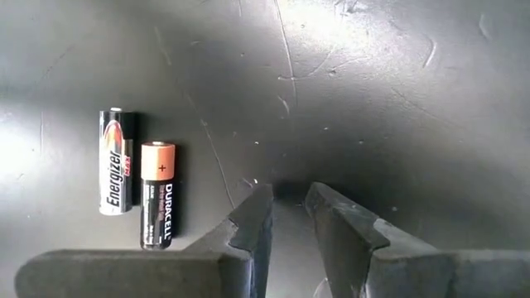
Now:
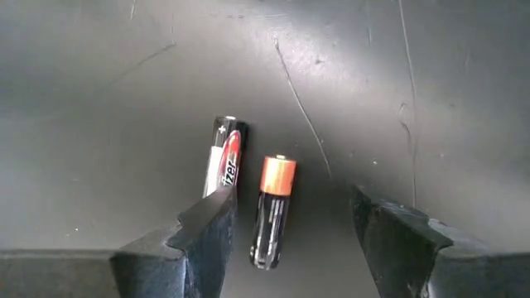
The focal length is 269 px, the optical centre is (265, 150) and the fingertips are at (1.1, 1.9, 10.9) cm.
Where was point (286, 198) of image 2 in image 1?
[169, 181]
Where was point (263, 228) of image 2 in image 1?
[147, 214]
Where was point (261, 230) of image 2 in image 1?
[145, 215]
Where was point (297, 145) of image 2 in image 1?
[182, 128]
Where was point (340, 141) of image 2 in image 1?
[223, 121]
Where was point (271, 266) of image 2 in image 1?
[161, 248]
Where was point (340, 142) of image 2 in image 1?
[223, 122]
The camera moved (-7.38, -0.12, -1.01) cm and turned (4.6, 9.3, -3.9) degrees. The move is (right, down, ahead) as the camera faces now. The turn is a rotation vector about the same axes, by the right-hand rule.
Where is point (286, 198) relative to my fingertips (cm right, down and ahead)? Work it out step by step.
Same point in image 1: (169, 181)
Lens distortion: small
Without the rotation = (169, 181) rotated by (-4.6, -9.3, 3.9) degrees = (112, 198)
Shift in x = 112 − 286 = -174 px
Pixels from centre = 112 − 265 = -153 px
Depth = (focal length × move right − pixels from centre × move ahead) / shift = (269 × (-7.38) − (-153) × (-1.01)) / (-174) = (-1985.22 − 154.53) / (-174) = -2139.75 / (-174) = 12.3 cm
Right of the camera = (x − centre x) × depth / focal length = (286 − 265) × 12.3 / 269 = 1.0 cm
Down from the camera = (y − centre y) × depth / focal length = (198 − 150) × 12.3 / 269 = 2.2 cm
Offset = (right, down, depth) − fingertips = (1.0, 2.2, 12.3) − (1.1, 1.9, 10.9) = (-0.1, 0.3, 1.4) cm
If I closed now, would that point be between the fingertips? maybe
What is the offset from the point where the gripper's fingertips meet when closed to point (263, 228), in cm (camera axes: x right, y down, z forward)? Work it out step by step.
Same point in image 1: (147, 214)
Lens distortion: small
Without the rotation = (147, 214) rotated by (-4.6, -9.3, 3.9) degrees = (81, 234)
Shift in x = 81 − 263 = -182 px
Pixels from centre = 81 − 265 = -184 px
Depth = (focal length × move right − pixels from centre × move ahead) / shift = (269 × (-7.38) − (-184) × (-1.01)) / (-182) = (-1985.22 − 185.84) / (-182) = -2171.06 / (-182) = 11.9 cm
Right of the camera = (x − centre x) × depth / focal length = (263 − 265) × 11.9 / 269 = -0.1 cm
Down from the camera = (y − centre y) × depth / focal length = (228 − 150) × 11.9 / 269 = 3.5 cm
Offset = (right, down, depth) − fingertips = (-0.1, 3.5, 11.9) − (1.1, 1.9, 10.9) = (-1.2, 1.6, 1.0) cm
If I closed now, would that point be between the fingertips? no
